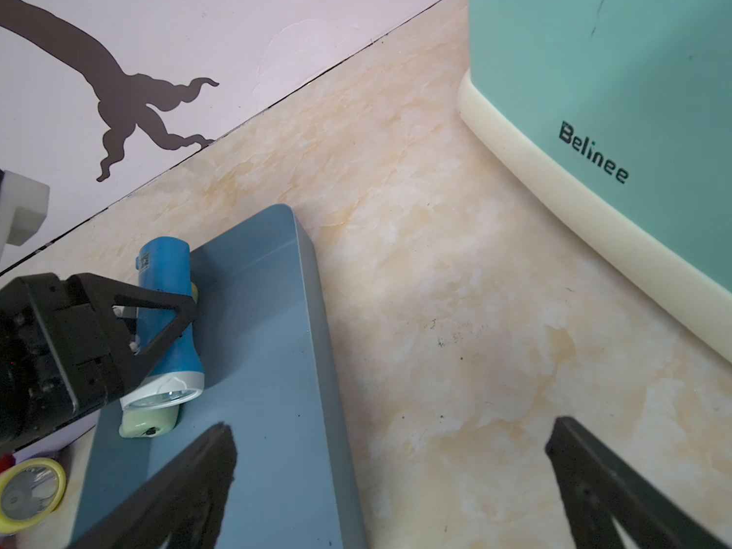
Input: Can you tell me the distance from the gripper's fingers to the mint-green toaster at x=697, y=123 (cm)?
Output: roughly 14.8 cm
